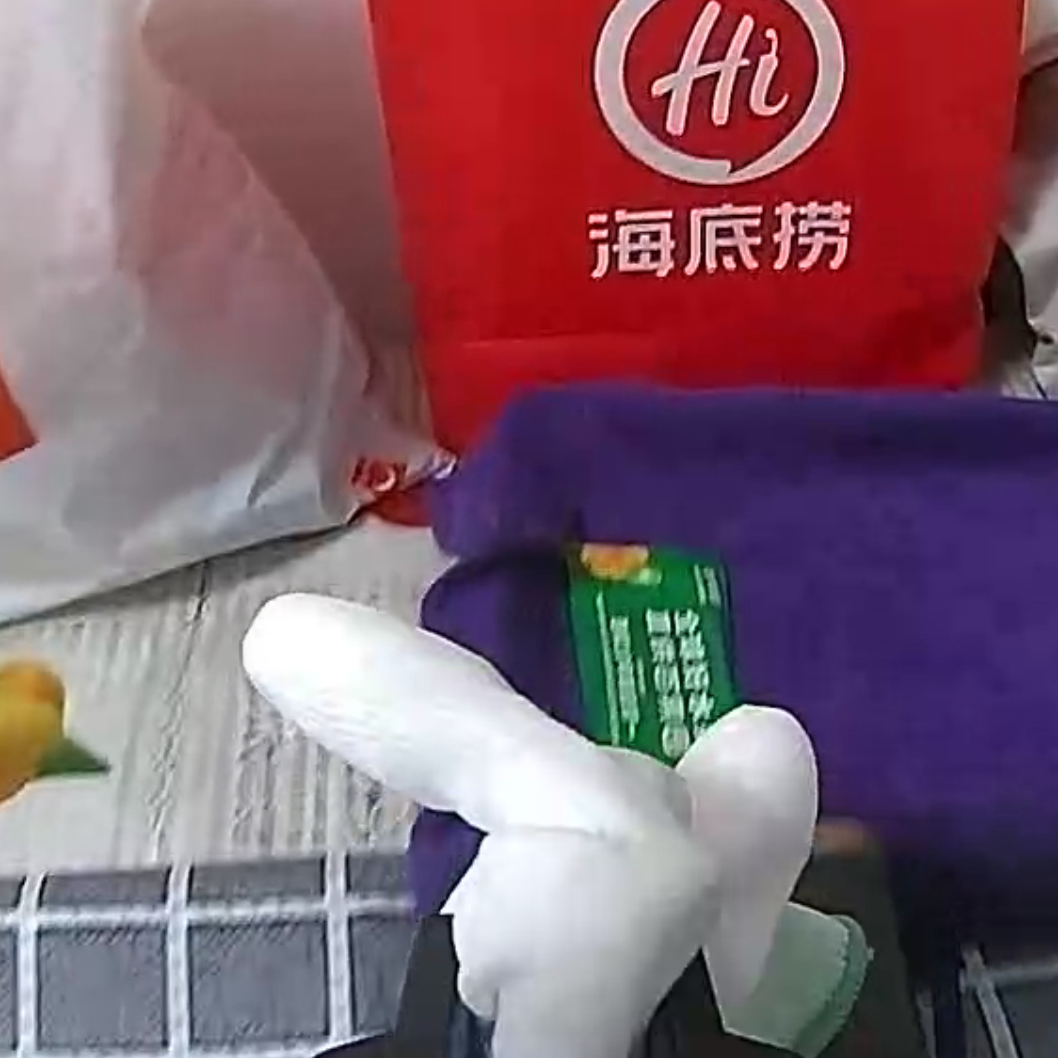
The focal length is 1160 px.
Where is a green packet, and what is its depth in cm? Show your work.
Pixel: (644, 650)
Opposite edges: (573, 661), (731, 638)
Span in the image = √((731 − 573)² + (661 − 638)²) = 160 px
True span ≈ 5.2 cm
Depth = focal length × true span ÷ span in the image = 1160 × 5.2 ÷ 160 = 37.7 cm
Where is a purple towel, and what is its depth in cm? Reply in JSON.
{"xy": [945, 575], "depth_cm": 39.3}
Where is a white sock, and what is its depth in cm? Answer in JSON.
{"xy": [569, 838], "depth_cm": 10.7}
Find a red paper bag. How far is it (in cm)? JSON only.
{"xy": [701, 66], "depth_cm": 34.9}
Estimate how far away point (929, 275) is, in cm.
41.1
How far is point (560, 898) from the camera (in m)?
0.102
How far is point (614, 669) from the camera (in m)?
0.357
